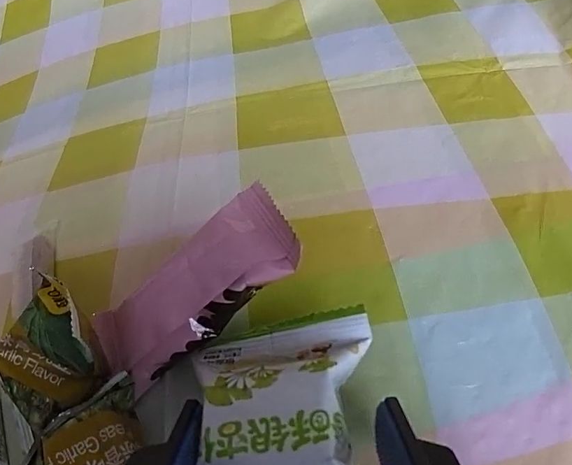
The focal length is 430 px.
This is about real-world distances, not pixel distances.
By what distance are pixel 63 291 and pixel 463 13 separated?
30.6cm

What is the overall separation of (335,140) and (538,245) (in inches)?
4.41

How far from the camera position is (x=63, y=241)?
0.192 metres

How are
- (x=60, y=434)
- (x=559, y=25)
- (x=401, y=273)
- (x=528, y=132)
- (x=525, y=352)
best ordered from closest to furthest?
(x=60, y=434), (x=525, y=352), (x=401, y=273), (x=528, y=132), (x=559, y=25)

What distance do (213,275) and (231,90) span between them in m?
0.173

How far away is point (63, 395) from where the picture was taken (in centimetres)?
12.1

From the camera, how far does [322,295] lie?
15.7 cm

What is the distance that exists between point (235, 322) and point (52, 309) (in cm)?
6.6

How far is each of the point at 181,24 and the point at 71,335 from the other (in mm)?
282

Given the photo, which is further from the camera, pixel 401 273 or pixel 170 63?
pixel 170 63

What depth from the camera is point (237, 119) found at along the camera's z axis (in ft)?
0.791

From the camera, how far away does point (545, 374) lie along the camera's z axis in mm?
126

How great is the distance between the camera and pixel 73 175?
0.228 m

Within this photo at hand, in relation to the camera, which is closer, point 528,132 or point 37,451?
point 37,451

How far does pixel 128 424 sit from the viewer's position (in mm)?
113

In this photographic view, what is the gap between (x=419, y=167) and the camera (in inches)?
7.87

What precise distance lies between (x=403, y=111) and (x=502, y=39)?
0.359 feet

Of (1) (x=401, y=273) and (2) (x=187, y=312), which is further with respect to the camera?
(1) (x=401, y=273)

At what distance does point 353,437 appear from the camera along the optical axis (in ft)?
0.395

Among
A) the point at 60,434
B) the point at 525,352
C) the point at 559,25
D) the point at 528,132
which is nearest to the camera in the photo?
the point at 60,434

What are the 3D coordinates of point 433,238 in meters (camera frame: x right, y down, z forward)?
(0.060, 0.001, 0.171)

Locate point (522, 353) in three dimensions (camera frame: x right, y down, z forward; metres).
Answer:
(0.085, 0.040, 0.133)

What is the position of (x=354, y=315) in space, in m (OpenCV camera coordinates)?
(0.020, 0.024, 0.125)
